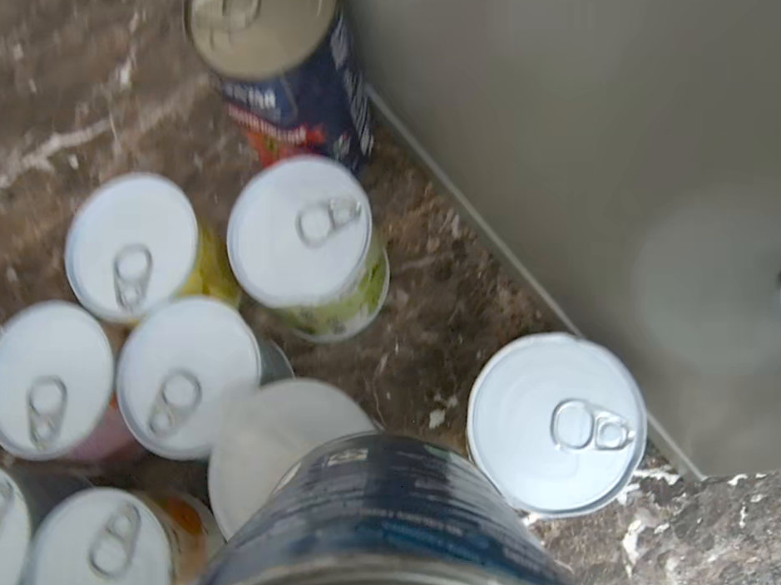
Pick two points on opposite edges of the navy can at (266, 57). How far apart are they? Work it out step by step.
True span ≈ 6.6 cm
Edges: (212, 71), (351, 37)
Span in the image = √((351 − 212)² + (71 − 37)²) = 143 px
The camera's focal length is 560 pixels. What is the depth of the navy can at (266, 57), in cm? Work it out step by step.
Distance = focal length × true span ÷ span in the image = 560 × 6.6 ÷ 143 = 25.8 cm
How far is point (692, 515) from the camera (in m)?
0.281
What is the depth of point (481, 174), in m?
0.264
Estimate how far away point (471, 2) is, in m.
0.178
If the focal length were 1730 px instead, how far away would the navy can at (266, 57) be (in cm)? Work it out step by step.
Distance = focal length × true span ÷ span in the image = 1730 × 6.6 ÷ 143 = 79.8 cm
